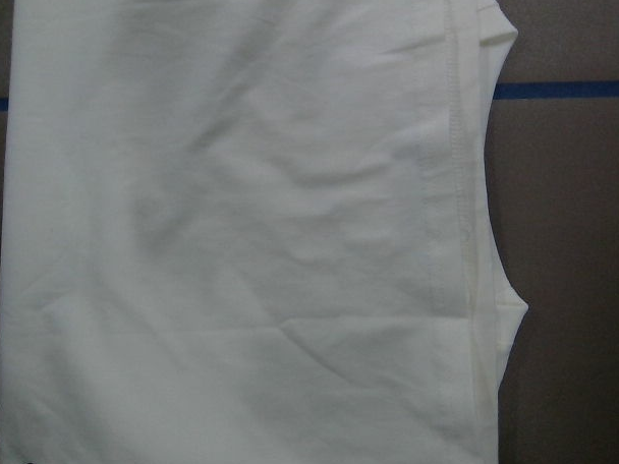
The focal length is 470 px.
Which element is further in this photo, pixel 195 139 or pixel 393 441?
pixel 195 139

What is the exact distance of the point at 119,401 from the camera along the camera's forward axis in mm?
298

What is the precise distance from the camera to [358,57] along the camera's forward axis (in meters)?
0.299

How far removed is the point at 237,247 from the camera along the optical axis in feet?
0.980

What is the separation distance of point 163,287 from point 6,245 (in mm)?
123

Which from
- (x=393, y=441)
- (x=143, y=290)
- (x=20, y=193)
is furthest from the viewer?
(x=20, y=193)

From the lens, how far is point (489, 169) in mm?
283

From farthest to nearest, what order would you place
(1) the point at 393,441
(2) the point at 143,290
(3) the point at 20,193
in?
(3) the point at 20,193, (2) the point at 143,290, (1) the point at 393,441

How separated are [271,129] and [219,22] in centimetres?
8.5

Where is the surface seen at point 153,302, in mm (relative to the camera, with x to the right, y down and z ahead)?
(-100, 45, 304)

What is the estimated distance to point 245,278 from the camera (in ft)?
0.972

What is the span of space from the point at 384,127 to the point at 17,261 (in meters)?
0.265

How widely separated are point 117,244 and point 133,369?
0.269ft

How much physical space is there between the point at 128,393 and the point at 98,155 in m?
0.160

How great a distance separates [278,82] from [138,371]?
8.10 inches

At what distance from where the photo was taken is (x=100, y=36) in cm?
33.3

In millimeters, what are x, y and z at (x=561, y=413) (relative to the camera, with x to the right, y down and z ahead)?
(143, 103, 265)

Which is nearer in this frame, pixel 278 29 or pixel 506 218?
pixel 506 218

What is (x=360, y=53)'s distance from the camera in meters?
0.299

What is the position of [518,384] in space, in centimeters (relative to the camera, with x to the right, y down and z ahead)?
(12.0, 8.8, 27.0)

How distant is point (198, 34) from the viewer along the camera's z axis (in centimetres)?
32.0

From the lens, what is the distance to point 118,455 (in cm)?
29.4

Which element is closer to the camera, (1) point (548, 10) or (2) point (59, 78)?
(1) point (548, 10)
